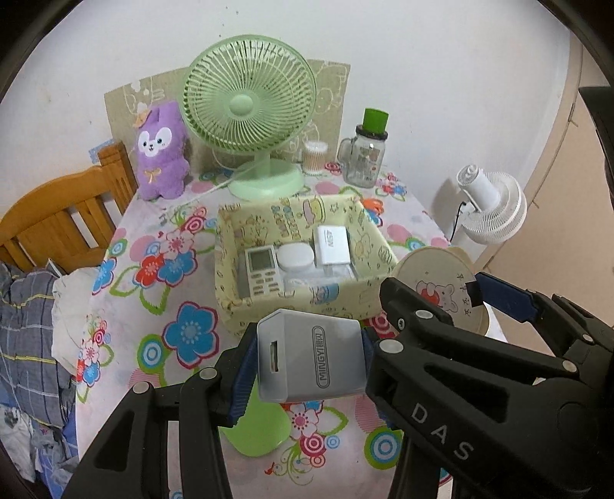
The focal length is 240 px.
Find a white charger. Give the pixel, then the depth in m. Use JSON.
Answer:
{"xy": [309, 359], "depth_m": 0.088}

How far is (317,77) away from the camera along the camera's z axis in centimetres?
41.9

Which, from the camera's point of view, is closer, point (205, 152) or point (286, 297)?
point (286, 297)

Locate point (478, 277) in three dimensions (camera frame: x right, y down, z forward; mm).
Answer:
(119, 7, 135)

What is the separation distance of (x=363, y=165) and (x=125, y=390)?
600 millimetres

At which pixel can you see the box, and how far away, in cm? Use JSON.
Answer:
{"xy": [307, 303], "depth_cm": 22.2}

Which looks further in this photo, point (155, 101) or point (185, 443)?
point (155, 101)

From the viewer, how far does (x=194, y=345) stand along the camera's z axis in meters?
0.268

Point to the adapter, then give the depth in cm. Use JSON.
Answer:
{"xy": [331, 245], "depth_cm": 33.5}

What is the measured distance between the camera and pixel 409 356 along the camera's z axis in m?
0.061

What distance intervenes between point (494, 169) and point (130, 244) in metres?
1.281

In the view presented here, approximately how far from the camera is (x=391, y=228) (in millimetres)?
443

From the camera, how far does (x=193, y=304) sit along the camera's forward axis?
30.4 centimetres

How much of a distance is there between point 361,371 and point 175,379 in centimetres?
25.5

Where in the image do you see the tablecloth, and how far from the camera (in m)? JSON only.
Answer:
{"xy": [184, 334], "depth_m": 0.275}

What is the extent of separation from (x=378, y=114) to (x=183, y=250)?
46.0 cm

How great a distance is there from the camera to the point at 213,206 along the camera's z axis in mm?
445

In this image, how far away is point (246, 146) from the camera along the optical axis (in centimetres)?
34.5

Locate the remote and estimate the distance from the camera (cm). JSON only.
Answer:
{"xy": [261, 270], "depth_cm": 31.8}

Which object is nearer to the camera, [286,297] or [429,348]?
[429,348]

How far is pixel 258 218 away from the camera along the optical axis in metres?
0.315

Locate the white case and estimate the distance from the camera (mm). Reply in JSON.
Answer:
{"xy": [294, 258], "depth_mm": 341}

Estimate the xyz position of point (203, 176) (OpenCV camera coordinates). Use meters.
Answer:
(-0.267, -0.231, 0.518)
